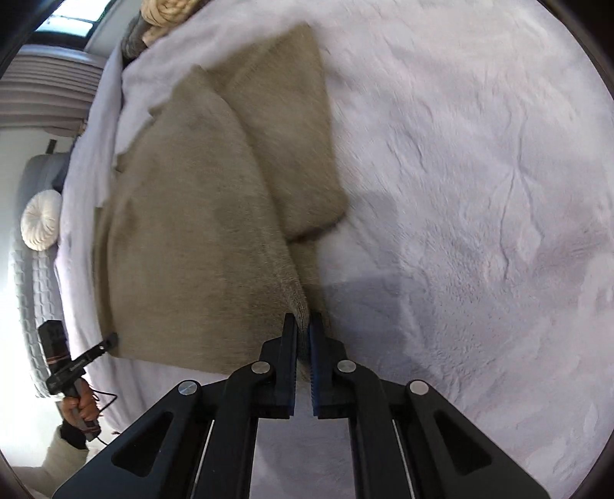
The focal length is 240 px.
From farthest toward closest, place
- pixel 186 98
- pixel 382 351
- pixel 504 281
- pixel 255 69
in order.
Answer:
pixel 186 98 > pixel 255 69 > pixel 382 351 > pixel 504 281

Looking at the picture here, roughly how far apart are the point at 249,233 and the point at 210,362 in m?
0.100

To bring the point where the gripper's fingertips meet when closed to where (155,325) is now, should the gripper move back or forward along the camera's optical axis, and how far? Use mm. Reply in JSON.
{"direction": "forward", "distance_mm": 66}

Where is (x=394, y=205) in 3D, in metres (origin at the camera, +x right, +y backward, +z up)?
(0.040, -0.097, 0.025)

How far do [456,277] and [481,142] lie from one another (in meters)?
0.062

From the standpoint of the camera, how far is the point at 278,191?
0.402 feet

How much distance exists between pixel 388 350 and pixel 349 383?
1.42 inches

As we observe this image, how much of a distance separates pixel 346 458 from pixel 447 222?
0.141 m

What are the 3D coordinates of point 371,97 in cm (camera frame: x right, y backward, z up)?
(3.5, -9.6, 8.4)

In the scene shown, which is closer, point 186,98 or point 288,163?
point 288,163

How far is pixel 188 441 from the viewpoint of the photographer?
4.6cm

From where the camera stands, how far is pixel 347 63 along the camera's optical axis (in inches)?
3.89

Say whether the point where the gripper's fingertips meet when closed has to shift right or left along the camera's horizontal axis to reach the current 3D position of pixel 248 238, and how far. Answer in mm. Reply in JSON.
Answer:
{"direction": "left", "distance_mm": 31}

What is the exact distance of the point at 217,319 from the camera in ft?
0.483

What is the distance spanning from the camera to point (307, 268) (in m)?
0.119

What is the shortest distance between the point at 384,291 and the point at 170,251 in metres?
0.162

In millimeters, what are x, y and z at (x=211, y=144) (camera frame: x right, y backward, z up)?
(-66, -146, 85)

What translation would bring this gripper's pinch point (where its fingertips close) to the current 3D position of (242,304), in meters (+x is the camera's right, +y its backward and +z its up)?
(-0.037, -0.007, 0.011)

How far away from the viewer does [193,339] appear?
162mm

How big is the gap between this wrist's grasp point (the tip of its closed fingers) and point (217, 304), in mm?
60

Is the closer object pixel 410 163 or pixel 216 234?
pixel 410 163

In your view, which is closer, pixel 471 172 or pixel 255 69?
pixel 471 172

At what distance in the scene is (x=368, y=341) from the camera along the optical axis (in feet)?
0.336

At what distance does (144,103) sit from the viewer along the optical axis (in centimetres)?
23.4

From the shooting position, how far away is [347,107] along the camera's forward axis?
10.3 cm

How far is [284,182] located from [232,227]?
0.042 meters

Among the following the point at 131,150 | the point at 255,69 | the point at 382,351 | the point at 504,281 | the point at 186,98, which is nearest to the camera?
the point at 504,281
